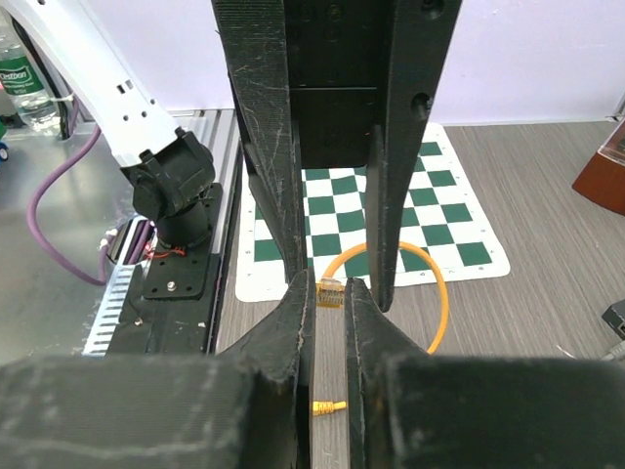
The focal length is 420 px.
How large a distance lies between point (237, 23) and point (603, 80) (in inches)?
33.12

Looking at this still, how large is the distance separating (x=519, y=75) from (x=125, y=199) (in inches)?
26.96

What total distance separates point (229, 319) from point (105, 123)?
23.8cm

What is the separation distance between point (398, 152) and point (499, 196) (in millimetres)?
501

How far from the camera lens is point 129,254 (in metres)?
0.556

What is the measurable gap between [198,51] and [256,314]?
0.464m

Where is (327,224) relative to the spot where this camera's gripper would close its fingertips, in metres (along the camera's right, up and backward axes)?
(0.014, 0.031, -0.422)

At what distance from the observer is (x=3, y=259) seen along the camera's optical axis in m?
0.562

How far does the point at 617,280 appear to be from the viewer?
482mm

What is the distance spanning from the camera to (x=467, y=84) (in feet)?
2.424

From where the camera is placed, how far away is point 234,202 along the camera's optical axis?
61.7cm

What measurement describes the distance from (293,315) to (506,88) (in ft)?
2.587

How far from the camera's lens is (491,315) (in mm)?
464

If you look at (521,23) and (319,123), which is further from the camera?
(521,23)

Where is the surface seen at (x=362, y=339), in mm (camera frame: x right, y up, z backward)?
(10, -21, -86)

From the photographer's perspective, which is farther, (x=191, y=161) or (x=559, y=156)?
(x=559, y=156)

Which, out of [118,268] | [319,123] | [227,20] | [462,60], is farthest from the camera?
[462,60]

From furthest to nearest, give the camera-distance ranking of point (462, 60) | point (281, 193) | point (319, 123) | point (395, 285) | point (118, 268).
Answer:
point (462, 60)
point (118, 268)
point (395, 285)
point (319, 123)
point (281, 193)

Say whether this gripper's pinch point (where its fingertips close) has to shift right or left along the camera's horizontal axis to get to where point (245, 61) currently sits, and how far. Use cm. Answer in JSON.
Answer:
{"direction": "left", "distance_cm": 2.9}

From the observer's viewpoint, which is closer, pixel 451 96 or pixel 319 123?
pixel 319 123

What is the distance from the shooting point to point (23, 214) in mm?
617

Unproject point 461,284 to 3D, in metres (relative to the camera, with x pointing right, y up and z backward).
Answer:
(0.178, -0.060, -0.494)

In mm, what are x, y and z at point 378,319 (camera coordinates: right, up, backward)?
(16, -20, -98)

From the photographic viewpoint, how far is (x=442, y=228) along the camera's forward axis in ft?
1.824

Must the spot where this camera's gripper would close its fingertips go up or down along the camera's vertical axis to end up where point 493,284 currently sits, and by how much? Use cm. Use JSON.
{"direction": "down", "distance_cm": 4.3}

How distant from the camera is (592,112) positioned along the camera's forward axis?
77.9cm

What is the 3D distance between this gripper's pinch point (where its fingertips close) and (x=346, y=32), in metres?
0.089
